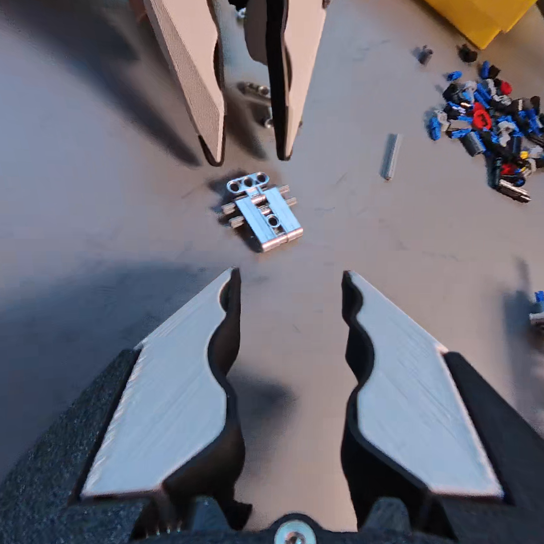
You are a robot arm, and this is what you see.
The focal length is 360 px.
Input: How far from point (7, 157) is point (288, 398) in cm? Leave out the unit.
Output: 16.1
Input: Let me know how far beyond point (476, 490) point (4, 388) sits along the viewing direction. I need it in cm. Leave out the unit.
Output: 7.5
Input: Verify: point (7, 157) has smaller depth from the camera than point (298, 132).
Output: Yes
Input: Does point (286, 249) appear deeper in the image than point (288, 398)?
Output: Yes
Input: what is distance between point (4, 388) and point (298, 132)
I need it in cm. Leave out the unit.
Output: 19.0
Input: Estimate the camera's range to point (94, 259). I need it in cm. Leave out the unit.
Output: 16.0
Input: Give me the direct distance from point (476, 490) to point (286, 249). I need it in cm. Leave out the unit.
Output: 14.2
